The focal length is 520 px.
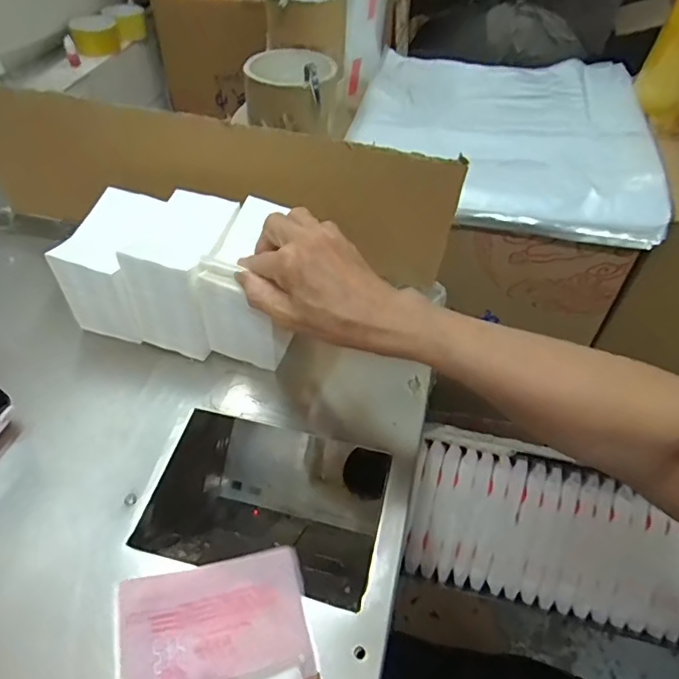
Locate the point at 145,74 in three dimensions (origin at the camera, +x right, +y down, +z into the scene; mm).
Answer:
(-418, -567, 1103)

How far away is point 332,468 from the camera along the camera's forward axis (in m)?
0.545

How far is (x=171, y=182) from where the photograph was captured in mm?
492

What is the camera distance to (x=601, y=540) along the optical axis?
43.8 centimetres

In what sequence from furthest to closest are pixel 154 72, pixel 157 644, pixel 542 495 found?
pixel 154 72 > pixel 542 495 > pixel 157 644

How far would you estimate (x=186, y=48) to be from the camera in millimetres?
1167

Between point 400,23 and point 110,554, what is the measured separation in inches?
47.05

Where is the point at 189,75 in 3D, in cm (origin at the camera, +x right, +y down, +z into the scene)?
(-35.3, -61.8, 121.5)

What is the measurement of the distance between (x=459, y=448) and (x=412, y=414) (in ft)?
0.188

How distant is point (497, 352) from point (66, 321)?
406 mm

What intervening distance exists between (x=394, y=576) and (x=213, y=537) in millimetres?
169

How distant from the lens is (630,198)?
53.5cm

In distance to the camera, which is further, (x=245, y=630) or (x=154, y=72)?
(x=154, y=72)

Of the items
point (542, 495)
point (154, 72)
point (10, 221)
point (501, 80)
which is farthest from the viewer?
point (154, 72)

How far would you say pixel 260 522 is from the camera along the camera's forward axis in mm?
513

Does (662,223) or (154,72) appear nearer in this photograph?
(662,223)

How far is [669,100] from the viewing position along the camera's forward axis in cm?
67.7

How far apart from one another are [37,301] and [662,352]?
720mm

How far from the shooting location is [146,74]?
1111mm

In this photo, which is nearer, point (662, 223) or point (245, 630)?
point (245, 630)

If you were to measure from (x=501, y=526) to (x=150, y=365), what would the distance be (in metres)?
0.347

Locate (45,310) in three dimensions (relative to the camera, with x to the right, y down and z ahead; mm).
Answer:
(-297, -28, 504)

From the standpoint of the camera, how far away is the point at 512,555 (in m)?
0.450
